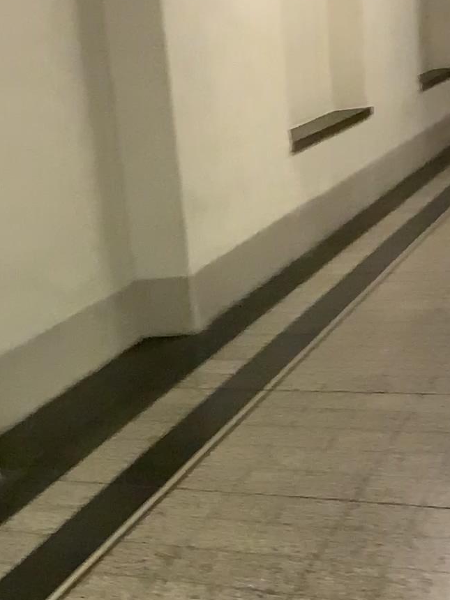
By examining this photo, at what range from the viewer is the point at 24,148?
462 centimetres

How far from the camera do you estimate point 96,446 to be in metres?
4.04

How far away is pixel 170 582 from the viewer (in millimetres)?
2970

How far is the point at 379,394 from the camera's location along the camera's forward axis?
4308 mm

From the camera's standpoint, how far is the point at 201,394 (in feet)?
14.8

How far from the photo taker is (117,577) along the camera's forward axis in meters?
3.02

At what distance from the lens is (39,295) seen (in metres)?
4.75

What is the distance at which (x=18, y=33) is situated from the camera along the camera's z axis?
4.57 m
